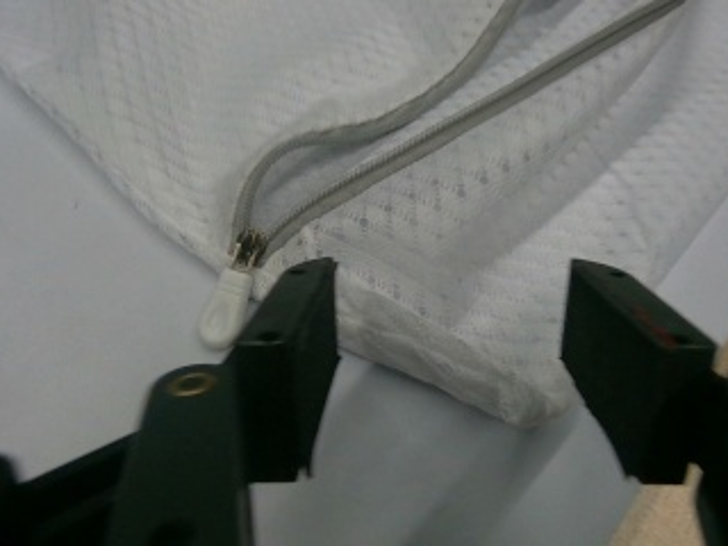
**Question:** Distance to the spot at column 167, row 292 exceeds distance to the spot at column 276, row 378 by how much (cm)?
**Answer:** 6 centimeters.

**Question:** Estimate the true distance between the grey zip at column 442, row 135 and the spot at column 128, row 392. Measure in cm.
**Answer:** 11 centimeters.

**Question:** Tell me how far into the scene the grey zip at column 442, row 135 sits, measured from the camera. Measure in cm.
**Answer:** 15 centimeters.

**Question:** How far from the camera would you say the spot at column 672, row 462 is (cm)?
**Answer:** 7 centimeters.

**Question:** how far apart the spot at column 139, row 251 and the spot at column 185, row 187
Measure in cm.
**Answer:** 2 centimeters.

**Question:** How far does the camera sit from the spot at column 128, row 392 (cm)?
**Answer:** 12 centimeters.

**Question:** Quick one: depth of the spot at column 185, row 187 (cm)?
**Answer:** 14 centimeters.

